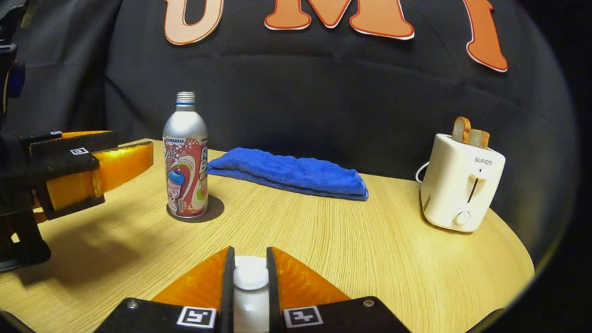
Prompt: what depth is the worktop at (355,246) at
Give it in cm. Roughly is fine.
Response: Somewhere near 27 centimetres.

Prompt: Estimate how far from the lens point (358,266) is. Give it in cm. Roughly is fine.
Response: Close to 23 centimetres.

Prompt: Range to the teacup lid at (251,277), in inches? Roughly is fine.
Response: Estimated at 5 inches.

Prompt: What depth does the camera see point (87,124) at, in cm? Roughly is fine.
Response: Somewhere near 52 centimetres.

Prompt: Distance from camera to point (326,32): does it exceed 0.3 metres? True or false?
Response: true

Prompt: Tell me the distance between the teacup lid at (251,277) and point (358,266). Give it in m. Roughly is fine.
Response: Roughly 0.17 metres.

